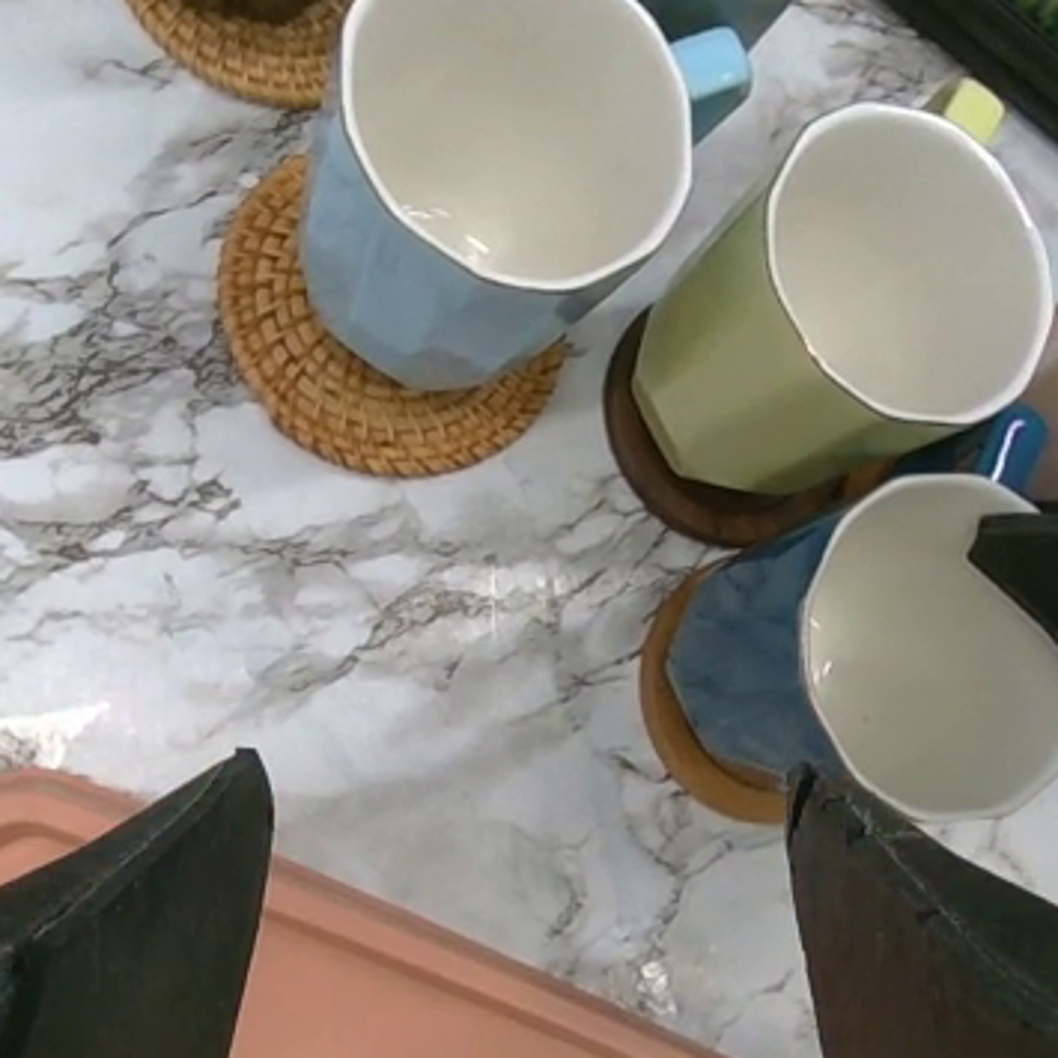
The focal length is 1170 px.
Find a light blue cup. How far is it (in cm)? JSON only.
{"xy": [496, 126], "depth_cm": 28.1}
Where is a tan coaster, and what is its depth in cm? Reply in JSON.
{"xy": [683, 737], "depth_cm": 37.7}
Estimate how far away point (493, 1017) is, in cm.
33.5
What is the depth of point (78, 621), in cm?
32.3
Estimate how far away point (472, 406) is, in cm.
36.3
